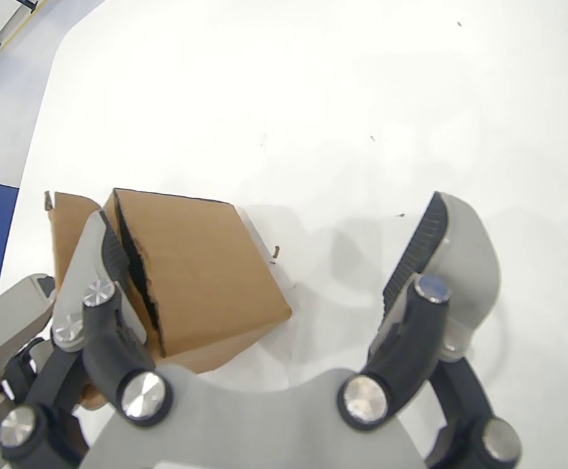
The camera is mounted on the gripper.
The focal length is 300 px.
Depth reading at the carton at pixel column 209, row 273?
14.3 cm

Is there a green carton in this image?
nope

Quick one: point column 33, row 21 or point column 432, row 297, which is farther out from the camera?
point column 33, row 21

